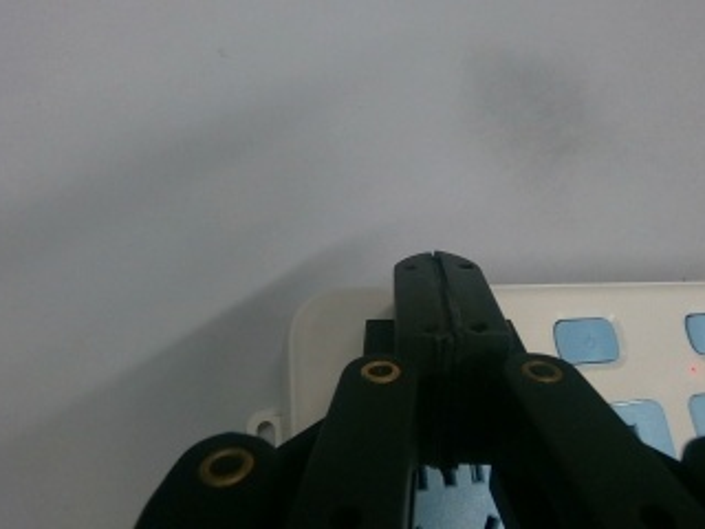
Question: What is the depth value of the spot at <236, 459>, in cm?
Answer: 6.0

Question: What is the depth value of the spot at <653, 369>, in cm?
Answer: 11.9

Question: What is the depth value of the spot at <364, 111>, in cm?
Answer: 16.5

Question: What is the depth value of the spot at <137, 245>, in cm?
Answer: 13.6

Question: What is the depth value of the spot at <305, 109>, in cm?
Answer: 16.1

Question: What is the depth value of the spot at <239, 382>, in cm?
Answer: 12.9

